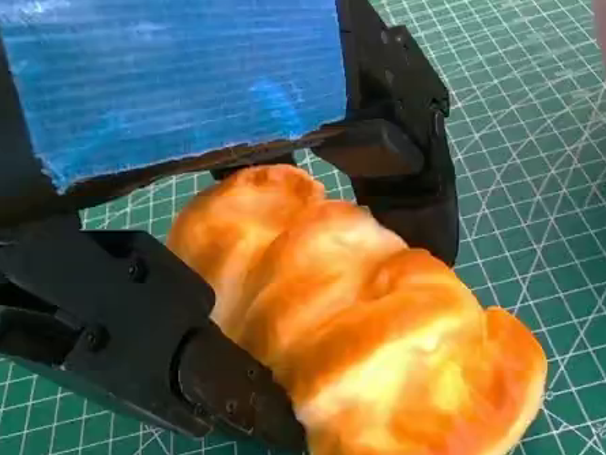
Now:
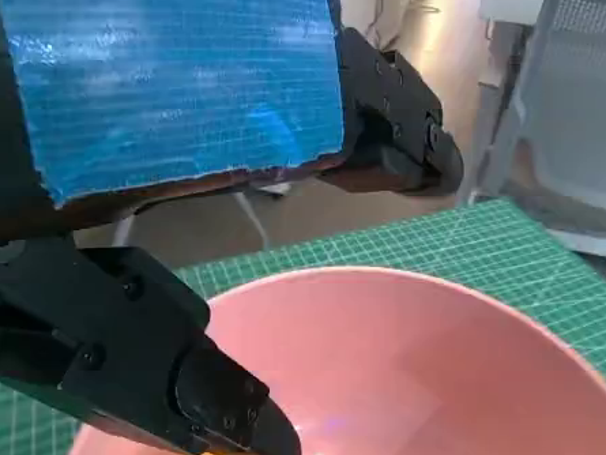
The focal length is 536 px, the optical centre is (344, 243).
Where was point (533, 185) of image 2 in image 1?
out of view
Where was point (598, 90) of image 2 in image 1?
out of view
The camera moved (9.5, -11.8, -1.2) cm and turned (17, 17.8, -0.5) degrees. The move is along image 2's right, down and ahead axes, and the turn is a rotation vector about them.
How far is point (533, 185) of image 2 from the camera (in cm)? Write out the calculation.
Same point in image 1: out of view, so can't triangulate
Depth ~ 101.1 cm
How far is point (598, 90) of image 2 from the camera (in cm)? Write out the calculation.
Same point in image 1: out of view, so can't triangulate
Depth ~ 87.0 cm
